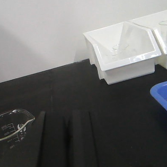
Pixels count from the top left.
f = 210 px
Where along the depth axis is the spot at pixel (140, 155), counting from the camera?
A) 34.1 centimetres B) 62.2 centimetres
A
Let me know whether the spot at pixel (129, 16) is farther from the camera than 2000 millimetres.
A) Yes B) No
B
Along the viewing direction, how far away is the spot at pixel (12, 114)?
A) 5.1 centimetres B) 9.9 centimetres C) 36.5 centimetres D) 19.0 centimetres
C
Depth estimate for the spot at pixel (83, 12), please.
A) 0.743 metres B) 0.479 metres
A
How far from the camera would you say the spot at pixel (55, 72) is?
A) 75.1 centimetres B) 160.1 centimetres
A
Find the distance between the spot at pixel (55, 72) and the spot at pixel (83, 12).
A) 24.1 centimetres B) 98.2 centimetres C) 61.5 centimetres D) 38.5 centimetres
A
